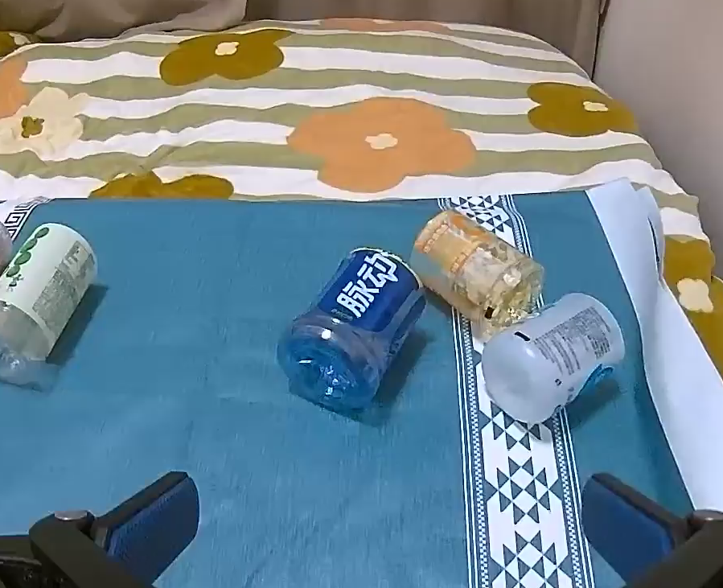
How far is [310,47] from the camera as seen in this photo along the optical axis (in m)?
1.162

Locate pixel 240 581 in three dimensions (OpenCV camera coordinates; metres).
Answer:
(-0.066, 0.153, 0.290)

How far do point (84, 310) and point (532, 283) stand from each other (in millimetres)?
333

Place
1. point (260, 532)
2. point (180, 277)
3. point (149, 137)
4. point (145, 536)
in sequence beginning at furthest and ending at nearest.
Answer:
point (149, 137) → point (180, 277) → point (260, 532) → point (145, 536)

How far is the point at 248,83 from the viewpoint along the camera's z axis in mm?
1076

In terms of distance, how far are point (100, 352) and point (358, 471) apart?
20.5cm

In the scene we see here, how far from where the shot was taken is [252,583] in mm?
290

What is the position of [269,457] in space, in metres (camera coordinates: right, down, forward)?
(-0.055, 0.097, 0.347)

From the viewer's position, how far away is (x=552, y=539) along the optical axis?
0.308 meters

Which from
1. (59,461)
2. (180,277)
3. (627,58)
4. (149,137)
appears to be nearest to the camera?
(59,461)

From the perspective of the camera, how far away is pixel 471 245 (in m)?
0.398

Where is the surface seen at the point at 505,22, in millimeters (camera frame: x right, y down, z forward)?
(376, -736, 1462)

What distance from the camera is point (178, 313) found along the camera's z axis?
429mm

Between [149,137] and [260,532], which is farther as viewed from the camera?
[149,137]

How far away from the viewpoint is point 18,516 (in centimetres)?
30.8

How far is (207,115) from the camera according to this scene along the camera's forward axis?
100.7cm

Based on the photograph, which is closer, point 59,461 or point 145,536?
point 145,536

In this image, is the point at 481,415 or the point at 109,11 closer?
the point at 481,415

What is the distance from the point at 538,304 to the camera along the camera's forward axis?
17.24 inches

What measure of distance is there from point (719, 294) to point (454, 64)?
744 mm

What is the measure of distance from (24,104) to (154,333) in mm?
996

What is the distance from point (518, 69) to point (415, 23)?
311 mm

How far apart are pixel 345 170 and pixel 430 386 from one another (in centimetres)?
56.4
